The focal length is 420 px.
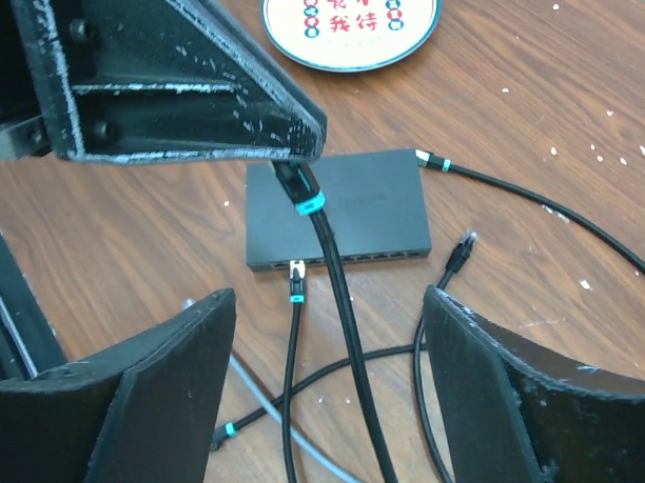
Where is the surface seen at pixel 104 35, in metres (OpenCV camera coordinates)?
(-0.065, -0.061, 0.124)

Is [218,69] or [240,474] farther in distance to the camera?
[240,474]

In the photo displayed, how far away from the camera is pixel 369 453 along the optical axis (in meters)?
0.317

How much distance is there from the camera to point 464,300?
1.155 ft

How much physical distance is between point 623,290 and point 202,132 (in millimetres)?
367

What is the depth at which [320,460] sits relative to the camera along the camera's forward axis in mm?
316

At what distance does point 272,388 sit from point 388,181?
204mm

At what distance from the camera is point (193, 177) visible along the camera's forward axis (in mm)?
421

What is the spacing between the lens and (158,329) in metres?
0.103

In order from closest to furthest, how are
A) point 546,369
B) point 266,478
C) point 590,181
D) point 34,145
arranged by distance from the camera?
1. point 546,369
2. point 34,145
3. point 266,478
4. point 590,181

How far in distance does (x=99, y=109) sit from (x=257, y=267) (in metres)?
0.241

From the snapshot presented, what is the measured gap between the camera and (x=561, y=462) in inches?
2.15

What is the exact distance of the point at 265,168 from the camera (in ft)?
1.269

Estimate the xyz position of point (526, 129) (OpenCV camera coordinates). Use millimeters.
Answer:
(203, -111, 407)

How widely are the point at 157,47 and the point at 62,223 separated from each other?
360 millimetres

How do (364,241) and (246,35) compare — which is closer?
(246,35)

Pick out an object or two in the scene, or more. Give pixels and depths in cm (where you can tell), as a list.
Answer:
- cyan band (311, 204)
- loose plug (466, 244): 36.0 cm

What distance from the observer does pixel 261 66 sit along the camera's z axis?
134 millimetres
